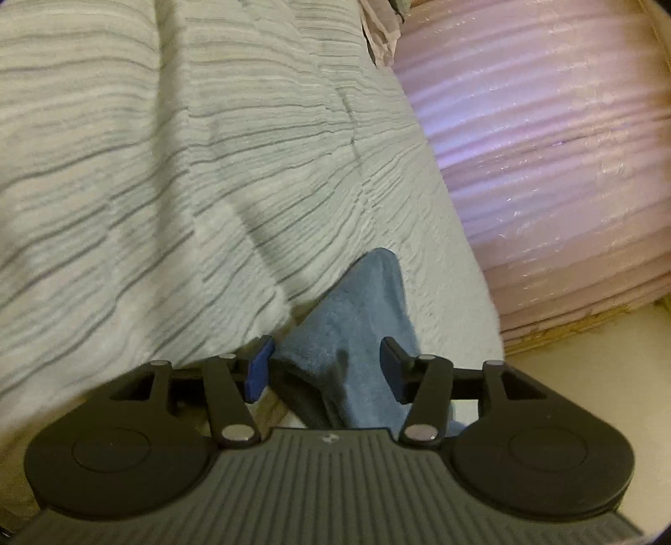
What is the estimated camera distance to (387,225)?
0.378 metres

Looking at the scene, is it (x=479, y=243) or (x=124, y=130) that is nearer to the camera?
(x=124, y=130)

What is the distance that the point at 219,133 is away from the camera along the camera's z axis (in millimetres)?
147

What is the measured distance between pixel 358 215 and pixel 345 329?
0.461 feet

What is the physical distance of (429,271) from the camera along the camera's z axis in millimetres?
511

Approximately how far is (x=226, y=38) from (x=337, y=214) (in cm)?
16.0

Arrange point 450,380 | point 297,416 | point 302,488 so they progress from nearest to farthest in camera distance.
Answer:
point 302,488 < point 450,380 < point 297,416

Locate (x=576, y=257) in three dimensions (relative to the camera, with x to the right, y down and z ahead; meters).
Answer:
(1.511, -0.121, 1.495)

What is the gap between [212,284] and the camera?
0.128m

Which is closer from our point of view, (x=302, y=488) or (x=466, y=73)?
(x=302, y=488)

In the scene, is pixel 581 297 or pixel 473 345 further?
pixel 581 297

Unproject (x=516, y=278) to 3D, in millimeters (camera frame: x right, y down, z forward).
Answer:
(1124, 10, 1658)

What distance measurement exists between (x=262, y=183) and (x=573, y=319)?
2.246 m

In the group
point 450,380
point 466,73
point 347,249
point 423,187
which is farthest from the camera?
point 466,73

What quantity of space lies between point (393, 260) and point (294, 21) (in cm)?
30.1

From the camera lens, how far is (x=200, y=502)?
0.041 meters

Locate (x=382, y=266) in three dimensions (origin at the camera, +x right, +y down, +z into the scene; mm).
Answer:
(43, -9, 259)

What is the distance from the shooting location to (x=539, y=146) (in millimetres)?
1306

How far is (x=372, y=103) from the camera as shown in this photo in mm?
495

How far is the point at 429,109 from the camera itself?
139.0 cm

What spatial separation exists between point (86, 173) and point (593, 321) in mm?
2443

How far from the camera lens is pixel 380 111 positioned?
0.532m

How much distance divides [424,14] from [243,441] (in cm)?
181.8
